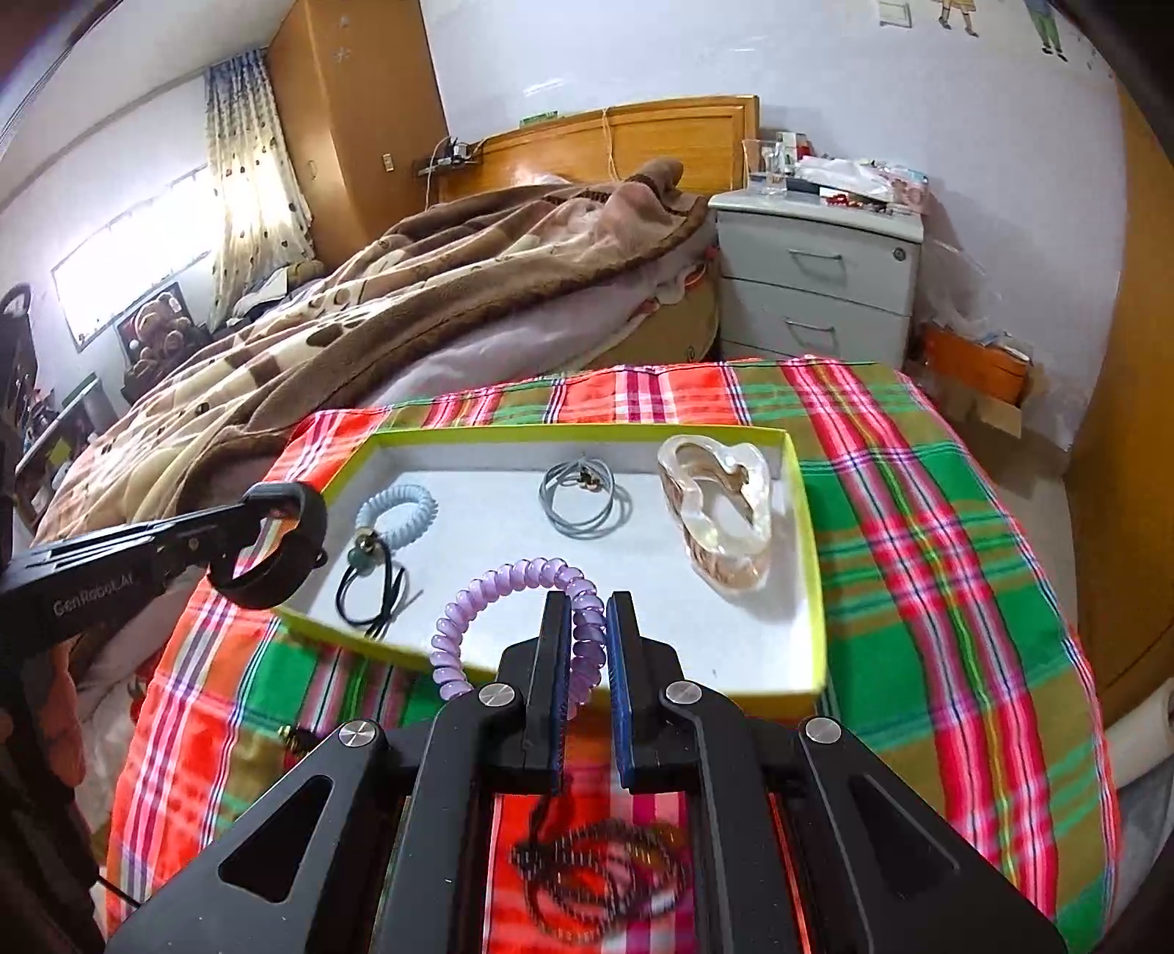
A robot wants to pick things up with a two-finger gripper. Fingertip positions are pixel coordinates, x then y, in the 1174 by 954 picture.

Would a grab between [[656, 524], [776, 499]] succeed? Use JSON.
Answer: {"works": true}

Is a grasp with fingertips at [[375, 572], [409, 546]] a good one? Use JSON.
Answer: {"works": true}

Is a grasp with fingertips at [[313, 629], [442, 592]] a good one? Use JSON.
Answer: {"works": false, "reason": "slips"}

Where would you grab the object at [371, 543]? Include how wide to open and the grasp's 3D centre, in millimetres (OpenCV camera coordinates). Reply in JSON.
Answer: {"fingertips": [[373, 573], [409, 545]], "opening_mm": 27, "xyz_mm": [-111, 38, 242]}

